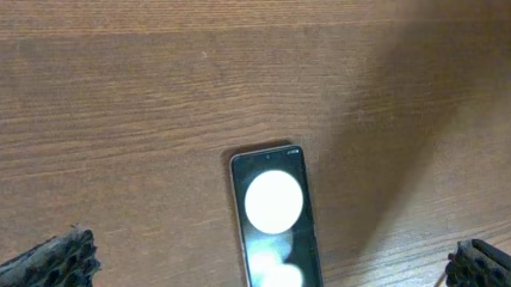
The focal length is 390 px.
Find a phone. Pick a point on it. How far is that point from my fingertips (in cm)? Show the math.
Where the fingertips would meet: pixel (277, 257), depth ≈ 9.5 cm
Phone: pixel (274, 205), depth ≈ 35.1 cm
Ahead = object depth − fingertip depth = 35.1 − 9.5 = 25.6 cm
Right of the fingertips ≈ -0.6 cm
Down from the fingertips ≈ 4.3 cm
Total distance = √(ahead² + right² + down²) = √(25.6² + (-0.6)² + 4.3²) = 26.0 cm
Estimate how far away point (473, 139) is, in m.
0.461
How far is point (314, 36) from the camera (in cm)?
39.0
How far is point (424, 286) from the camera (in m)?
0.417
